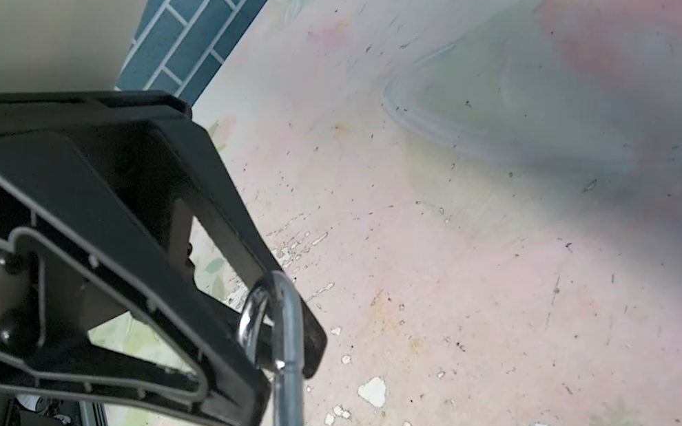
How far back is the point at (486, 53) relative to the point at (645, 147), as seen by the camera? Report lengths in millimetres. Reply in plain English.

Roughly 99 mm farther from the camera.

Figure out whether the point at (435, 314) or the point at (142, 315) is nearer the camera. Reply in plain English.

Pretty sure it's the point at (142, 315).

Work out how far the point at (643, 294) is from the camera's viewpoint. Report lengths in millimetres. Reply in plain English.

The point at (643, 294) sits about 256 mm away.

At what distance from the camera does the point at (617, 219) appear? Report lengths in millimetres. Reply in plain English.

Approximately 280 mm.

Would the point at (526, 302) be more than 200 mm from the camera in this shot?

Yes

